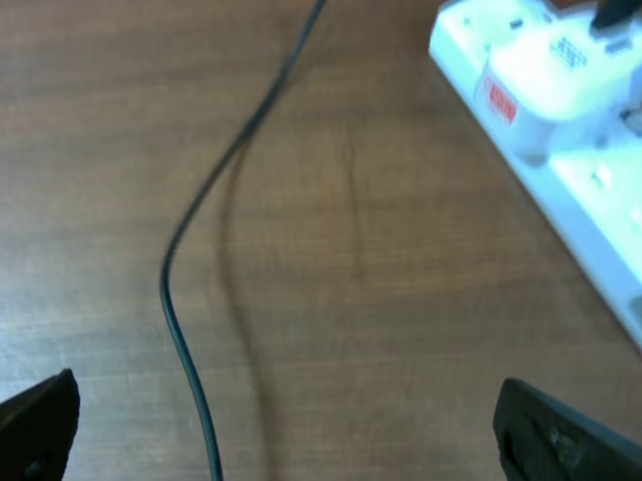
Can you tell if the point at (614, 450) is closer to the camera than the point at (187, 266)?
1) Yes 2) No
1
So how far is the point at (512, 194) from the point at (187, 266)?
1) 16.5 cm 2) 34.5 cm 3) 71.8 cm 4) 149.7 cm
1
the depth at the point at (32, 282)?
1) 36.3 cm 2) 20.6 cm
2
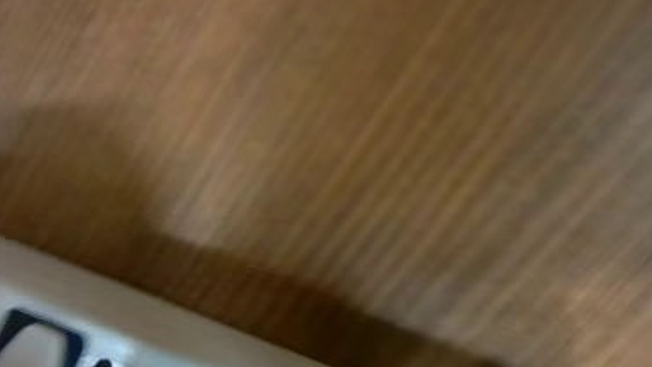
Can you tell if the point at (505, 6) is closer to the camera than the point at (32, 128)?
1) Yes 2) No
1
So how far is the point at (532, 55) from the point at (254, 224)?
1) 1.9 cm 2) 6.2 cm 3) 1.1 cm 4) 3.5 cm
2
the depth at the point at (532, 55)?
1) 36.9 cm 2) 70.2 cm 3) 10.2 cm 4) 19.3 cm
3
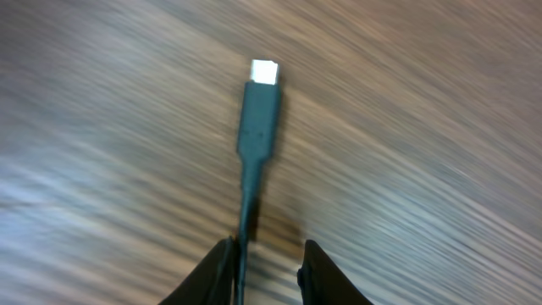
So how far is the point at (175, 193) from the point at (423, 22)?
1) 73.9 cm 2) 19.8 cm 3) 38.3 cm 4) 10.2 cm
4
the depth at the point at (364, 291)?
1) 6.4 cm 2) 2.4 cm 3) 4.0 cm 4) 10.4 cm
4
